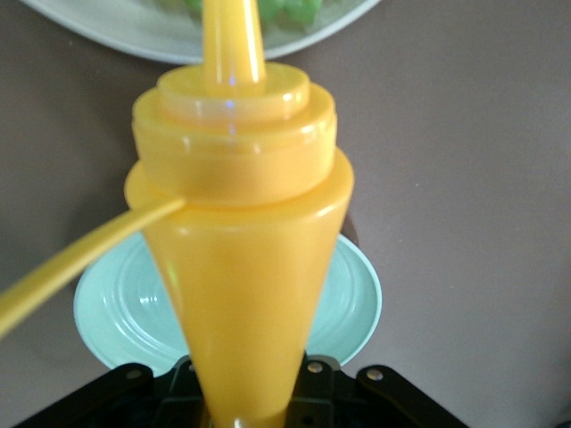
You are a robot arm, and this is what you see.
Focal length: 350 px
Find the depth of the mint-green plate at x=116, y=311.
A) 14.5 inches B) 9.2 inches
B)

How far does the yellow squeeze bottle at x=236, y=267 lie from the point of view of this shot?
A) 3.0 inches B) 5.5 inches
A)

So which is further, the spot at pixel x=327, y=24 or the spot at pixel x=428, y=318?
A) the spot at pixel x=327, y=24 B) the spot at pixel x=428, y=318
B)

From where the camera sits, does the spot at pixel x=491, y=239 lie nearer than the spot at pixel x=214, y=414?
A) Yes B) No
B)

